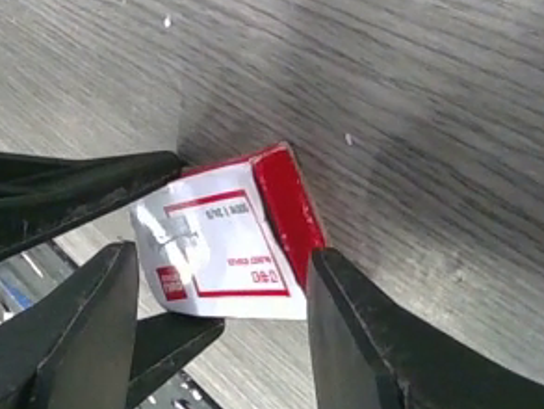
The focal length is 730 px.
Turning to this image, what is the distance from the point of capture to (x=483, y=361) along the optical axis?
8.8 centimetres

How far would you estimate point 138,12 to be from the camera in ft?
0.616

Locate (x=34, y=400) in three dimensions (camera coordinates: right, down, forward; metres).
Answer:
(-0.024, 0.020, 0.074)

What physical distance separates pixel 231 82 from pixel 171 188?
0.034m

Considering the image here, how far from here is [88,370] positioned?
9.7 cm

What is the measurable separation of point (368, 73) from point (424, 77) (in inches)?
0.50

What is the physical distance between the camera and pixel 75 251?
0.289m

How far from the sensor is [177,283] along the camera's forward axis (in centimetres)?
20.3

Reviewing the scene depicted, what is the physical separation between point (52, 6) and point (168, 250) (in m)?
0.087

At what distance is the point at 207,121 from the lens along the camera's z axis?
0.185 meters

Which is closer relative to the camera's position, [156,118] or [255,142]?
[255,142]

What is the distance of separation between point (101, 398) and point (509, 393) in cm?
5.8

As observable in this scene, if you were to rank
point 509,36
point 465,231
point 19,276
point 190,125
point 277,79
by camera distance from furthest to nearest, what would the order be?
1. point 19,276
2. point 190,125
3. point 277,79
4. point 465,231
5. point 509,36

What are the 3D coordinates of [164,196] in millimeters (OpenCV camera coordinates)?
(-29, -2, 192)

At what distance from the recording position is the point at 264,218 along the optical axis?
0.536ft

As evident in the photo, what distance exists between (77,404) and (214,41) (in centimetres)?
10.2

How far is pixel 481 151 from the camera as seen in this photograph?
0.127 metres

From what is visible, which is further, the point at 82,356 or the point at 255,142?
the point at 255,142

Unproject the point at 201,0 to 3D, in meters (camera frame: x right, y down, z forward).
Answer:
(-0.016, -0.047, 0.167)

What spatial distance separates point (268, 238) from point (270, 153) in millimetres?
19

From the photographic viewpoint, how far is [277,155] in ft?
0.534

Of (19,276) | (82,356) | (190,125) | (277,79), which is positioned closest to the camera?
(82,356)

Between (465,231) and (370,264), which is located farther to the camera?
(370,264)
